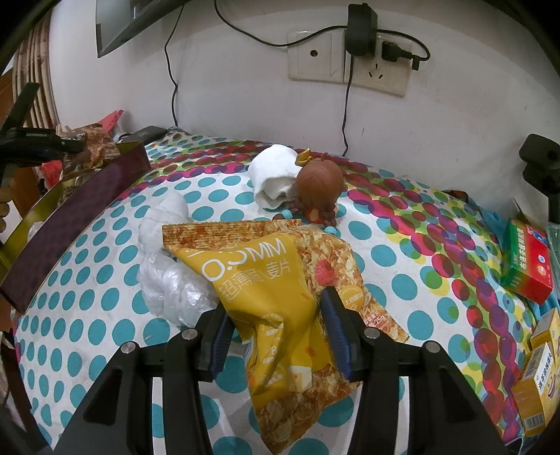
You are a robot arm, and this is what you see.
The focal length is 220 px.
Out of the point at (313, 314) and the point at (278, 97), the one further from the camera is the point at (278, 97).
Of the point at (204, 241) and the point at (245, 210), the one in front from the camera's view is the point at (204, 241).
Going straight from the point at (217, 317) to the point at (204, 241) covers 5cm.
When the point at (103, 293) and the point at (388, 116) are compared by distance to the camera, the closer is the point at (103, 293).
